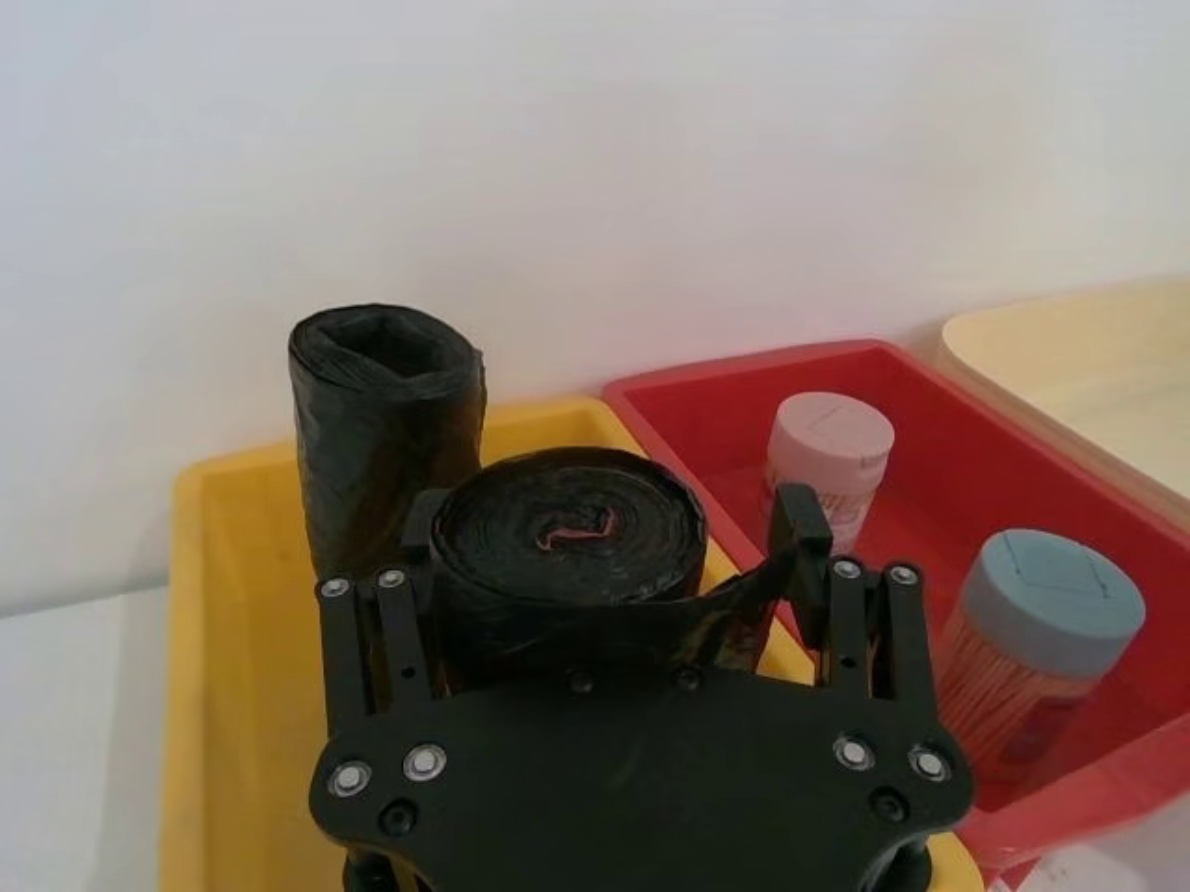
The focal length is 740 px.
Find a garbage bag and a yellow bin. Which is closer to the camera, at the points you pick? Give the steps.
Garbage bag: at (391, 391), depth ≈ 17.3 cm
Yellow bin: at (246, 725), depth ≈ 25.9 cm
Depths: 17.3 < 25.9
Closer: garbage bag
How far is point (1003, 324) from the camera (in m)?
0.490
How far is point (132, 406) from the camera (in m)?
0.269
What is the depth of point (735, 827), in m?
0.096
